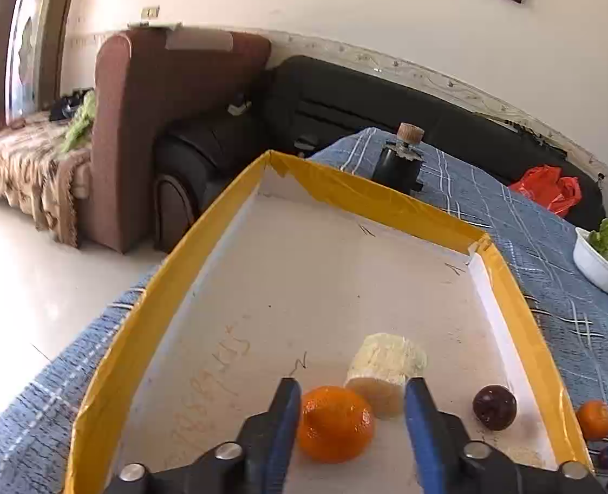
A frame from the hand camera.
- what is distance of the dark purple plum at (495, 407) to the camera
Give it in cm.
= 14.7
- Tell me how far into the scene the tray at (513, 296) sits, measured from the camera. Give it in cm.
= 22.5
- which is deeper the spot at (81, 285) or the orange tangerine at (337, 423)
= spot at (81, 285)
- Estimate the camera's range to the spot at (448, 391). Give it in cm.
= 17.3
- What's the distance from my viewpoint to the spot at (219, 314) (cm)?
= 18.2
